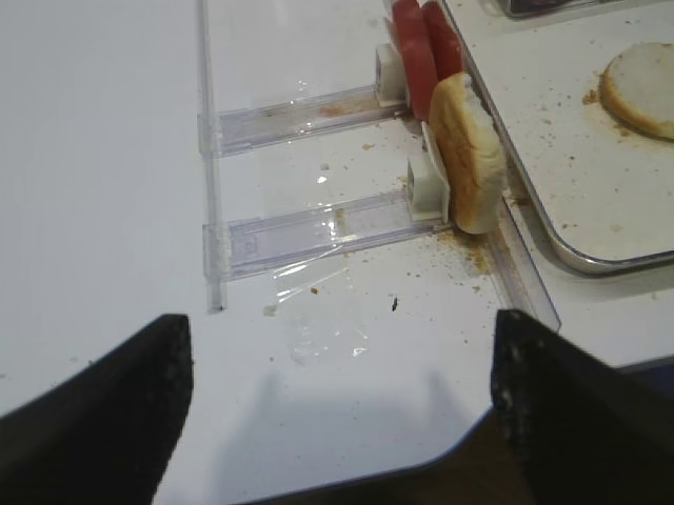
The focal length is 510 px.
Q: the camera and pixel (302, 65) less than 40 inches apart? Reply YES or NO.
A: YES.
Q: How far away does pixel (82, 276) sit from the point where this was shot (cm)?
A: 33.5 centimeters.
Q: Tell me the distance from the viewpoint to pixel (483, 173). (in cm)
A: 26.3 centimeters.
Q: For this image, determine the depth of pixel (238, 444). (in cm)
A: 27.3 centimeters.
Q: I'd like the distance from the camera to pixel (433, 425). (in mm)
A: 271 millimeters.
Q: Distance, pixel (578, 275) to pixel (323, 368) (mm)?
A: 158 millimeters.
